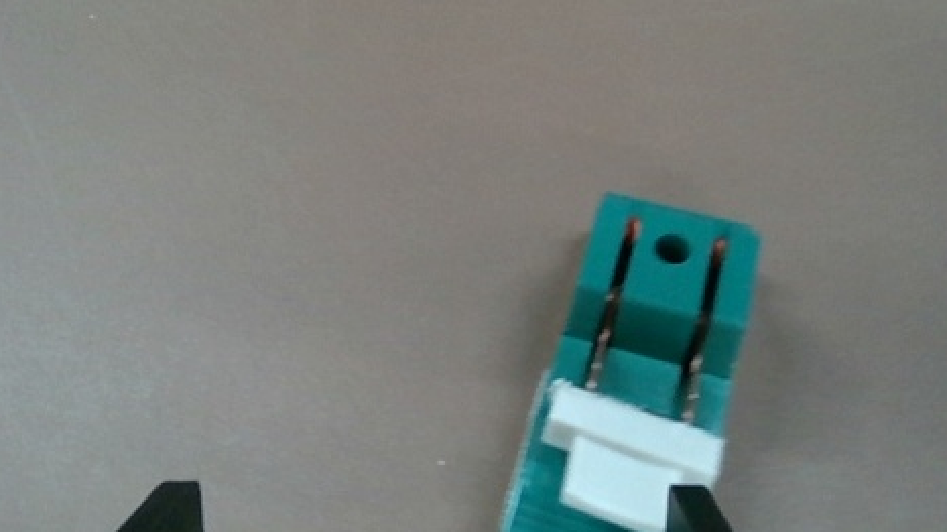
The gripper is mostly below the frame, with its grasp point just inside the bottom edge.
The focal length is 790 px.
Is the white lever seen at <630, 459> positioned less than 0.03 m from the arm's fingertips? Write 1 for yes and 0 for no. 0
